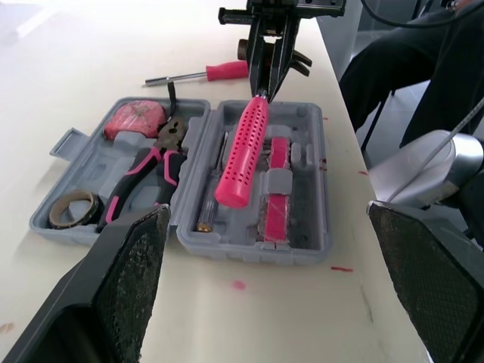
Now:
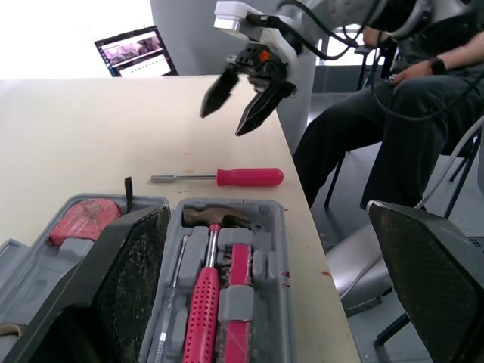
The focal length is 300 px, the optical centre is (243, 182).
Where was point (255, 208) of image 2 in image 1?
[293, 110]
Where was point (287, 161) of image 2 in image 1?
[329, 74]
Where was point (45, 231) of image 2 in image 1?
[100, 125]
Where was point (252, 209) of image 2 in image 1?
[290, 111]
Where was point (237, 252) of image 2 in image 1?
[276, 144]
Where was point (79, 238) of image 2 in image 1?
[130, 131]
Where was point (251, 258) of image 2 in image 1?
[289, 148]
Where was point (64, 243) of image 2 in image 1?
[118, 135]
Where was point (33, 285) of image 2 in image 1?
[94, 167]
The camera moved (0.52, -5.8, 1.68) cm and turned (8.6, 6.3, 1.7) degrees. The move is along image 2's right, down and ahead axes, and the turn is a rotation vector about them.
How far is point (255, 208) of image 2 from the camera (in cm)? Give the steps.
Same point in image 1: (293, 110)
Lens distortion: small
Without the rotation = (293, 110) rotated by (-8.6, -6.3, -1.7) degrees = (257, 156)
Shift in y = 156 - 208 = -52 px
Pixels from centre = 156 - 182 = -26 px
Depth = (focal length × move down - pixels from centre × move ahead) / shift = (300 × (-5.8) - (-26) × 1.68) / (-52) = (-1740 - (-43.68)) / (-52) = -1696.32 / (-52) = 32.6 cm
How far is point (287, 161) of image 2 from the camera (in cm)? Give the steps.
Same point in image 1: (329, 74)
Lens distortion: small
Without the rotation = (329, 74) rotated by (-8.6, -6.3, -1.7) degrees = (289, 123)
Shift in y = 123 - 161 = -38 px
Pixels from centre = 123 - 182 = -59 px
Depth = (focal length × move down - pixels from centre × move ahead) / shift = (300 × (-5.8) - (-59) × 1.68) / (-38) = (-1740 - (-99.12)) / (-38) = -1640.88 / (-38) = 43.2 cm
